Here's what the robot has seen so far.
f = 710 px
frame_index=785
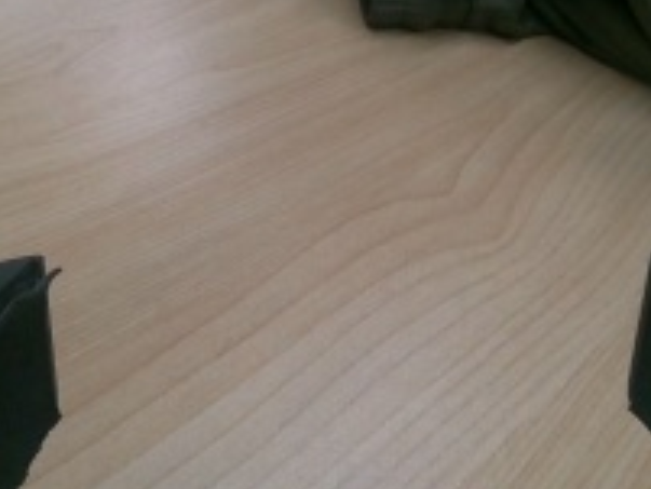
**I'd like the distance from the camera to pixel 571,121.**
30.3cm

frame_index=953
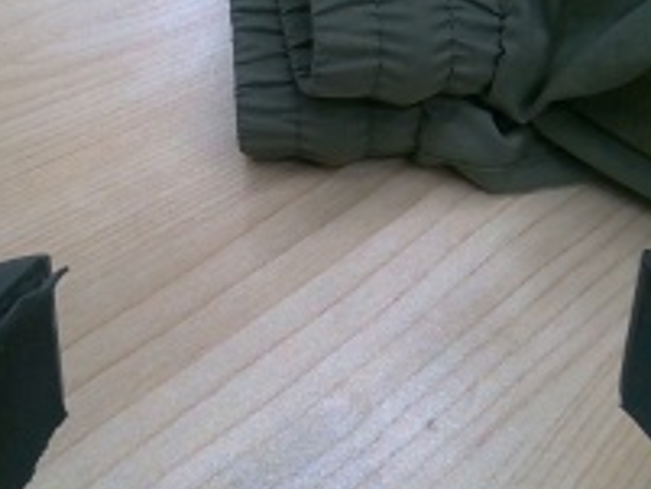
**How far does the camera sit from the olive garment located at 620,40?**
17.0cm

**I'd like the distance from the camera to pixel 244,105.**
18.5cm

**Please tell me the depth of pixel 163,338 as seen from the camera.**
16.1cm

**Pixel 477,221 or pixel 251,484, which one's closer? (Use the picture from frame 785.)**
pixel 251,484

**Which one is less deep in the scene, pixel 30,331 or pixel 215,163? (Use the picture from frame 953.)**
pixel 30,331

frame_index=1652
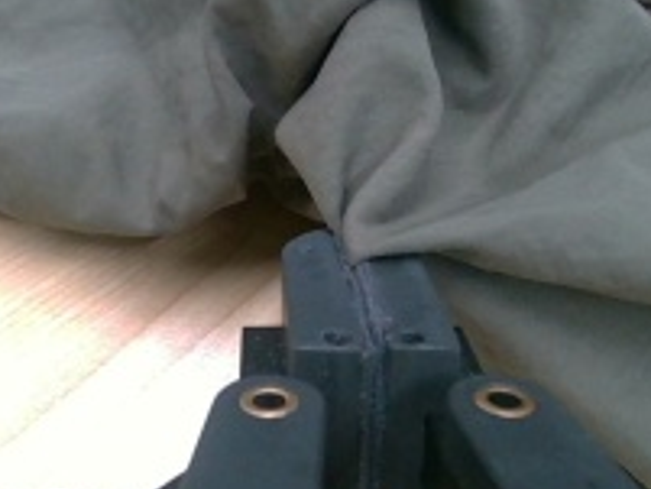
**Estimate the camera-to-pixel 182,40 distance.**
16.0cm

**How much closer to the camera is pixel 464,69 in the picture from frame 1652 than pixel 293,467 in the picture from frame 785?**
5.4cm

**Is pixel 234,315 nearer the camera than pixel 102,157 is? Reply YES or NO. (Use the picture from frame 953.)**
YES

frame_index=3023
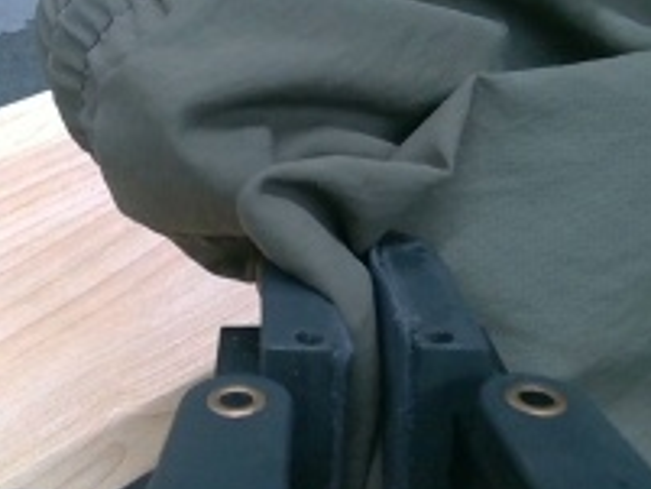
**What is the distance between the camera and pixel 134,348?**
25.5cm

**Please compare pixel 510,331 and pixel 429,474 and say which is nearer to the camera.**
pixel 429,474

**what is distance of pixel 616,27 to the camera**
15.7cm

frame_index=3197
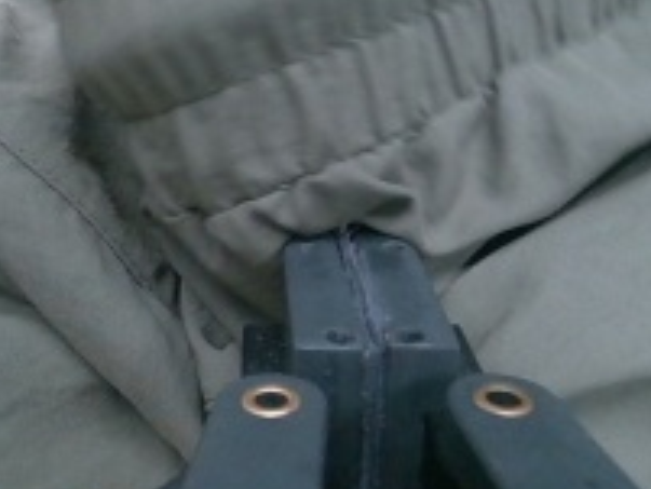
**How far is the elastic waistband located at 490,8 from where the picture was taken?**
10.8cm

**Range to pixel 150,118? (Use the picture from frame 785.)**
26.7cm

